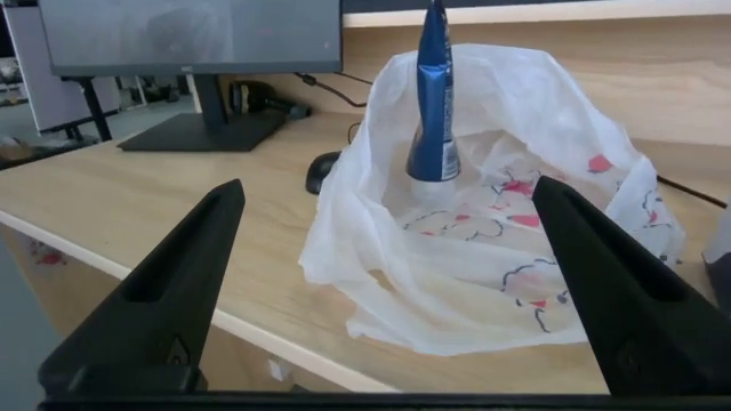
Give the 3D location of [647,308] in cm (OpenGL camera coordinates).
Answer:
(5.5, -2.0, -7.3)

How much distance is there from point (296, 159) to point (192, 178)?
13.6 cm

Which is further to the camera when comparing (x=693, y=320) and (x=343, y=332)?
(x=343, y=332)

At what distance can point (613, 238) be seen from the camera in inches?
3.61

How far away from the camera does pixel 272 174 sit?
48.4 centimetres

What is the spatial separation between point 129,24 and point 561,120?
612 millimetres

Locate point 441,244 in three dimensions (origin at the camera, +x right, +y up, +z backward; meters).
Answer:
(0.065, -0.034, -0.318)

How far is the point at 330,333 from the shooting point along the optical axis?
0.245m

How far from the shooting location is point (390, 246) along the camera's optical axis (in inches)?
10.23

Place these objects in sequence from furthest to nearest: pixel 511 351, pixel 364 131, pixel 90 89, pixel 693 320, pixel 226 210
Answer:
pixel 90 89, pixel 364 131, pixel 511 351, pixel 226 210, pixel 693 320

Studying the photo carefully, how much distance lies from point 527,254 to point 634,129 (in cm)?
36.6

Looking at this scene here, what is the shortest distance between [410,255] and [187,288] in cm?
19.2

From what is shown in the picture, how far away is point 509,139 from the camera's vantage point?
17.35 inches

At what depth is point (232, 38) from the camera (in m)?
0.568

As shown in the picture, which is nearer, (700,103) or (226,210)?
(226,210)

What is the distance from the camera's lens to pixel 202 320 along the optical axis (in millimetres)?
89

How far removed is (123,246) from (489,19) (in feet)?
1.570

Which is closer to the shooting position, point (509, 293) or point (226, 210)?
point (226, 210)

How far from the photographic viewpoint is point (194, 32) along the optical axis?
56.9 cm

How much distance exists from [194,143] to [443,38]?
435 mm

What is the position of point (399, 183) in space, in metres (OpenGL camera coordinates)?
(0.038, 0.024, -0.418)

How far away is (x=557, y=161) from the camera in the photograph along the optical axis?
39.9cm

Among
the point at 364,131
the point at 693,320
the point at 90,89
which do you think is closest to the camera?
the point at 693,320
